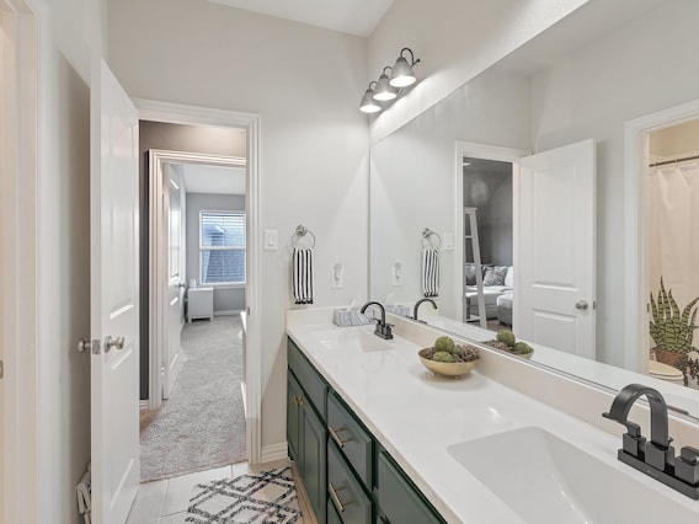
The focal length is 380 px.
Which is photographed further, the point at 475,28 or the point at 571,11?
the point at 475,28

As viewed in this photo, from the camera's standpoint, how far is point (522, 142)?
1.30 meters

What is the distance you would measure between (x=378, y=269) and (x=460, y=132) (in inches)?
41.8

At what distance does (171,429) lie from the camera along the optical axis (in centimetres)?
283

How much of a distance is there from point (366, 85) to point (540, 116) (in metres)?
1.58

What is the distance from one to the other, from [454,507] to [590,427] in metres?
0.55

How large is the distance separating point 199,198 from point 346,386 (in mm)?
7161

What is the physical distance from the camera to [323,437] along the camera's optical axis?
1.55 metres

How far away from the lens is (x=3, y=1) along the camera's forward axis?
1.22 meters

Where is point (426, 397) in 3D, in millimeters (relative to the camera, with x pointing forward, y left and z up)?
(1219, -251, -440)

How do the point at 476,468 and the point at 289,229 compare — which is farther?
the point at 289,229

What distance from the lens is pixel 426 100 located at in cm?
192

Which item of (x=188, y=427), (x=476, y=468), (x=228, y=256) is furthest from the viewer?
(x=228, y=256)

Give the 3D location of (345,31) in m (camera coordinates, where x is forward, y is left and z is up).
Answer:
(2.46, 0.02, 1.49)

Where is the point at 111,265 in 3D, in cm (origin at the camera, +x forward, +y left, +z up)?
(162, 98, -1)

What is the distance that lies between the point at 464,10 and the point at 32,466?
2.35m

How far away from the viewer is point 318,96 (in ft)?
8.01

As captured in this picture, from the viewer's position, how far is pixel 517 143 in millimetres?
1324

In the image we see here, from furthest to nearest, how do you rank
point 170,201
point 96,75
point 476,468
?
point 170,201, point 96,75, point 476,468

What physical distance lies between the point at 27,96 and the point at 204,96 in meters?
1.04

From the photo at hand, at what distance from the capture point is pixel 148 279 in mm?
3182

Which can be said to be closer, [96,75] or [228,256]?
[96,75]

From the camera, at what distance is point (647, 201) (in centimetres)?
92
